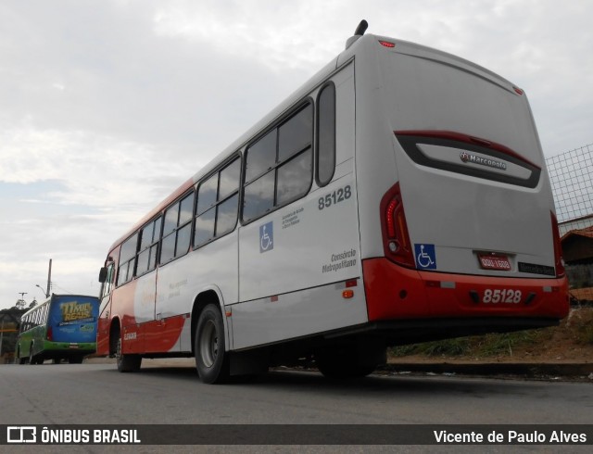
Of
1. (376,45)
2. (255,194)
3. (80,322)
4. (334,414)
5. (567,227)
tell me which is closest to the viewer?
(334,414)

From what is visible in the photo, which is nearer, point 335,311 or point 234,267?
point 335,311

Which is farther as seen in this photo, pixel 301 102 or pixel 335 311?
pixel 301 102

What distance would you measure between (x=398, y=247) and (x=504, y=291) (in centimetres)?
116

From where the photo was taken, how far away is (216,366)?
683 centimetres

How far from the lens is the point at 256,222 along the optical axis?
6.33 meters

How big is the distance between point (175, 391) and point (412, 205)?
3.61m

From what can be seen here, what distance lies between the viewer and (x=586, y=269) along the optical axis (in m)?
9.32

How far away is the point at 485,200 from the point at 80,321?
23358mm

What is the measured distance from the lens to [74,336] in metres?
24.6

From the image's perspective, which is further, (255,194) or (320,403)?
(255,194)

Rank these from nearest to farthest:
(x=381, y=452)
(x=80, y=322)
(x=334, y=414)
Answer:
(x=381, y=452) → (x=334, y=414) → (x=80, y=322)

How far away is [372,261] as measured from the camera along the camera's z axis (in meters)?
4.52

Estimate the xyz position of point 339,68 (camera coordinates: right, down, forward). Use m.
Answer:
(0.41, -1.53, 5.31)

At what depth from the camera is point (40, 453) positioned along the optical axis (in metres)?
3.26

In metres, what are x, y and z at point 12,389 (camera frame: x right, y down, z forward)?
(-3.94, 2.26, 7.69)

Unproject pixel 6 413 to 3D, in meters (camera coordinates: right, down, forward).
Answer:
(-2.61, 1.67, 4.96)

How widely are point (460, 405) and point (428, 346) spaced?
5.21m

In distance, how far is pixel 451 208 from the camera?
4.97 metres

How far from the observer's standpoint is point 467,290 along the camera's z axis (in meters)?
4.75

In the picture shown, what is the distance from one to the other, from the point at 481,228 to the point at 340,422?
231 centimetres

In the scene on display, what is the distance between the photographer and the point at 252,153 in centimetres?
667

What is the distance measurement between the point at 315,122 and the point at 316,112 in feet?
0.34
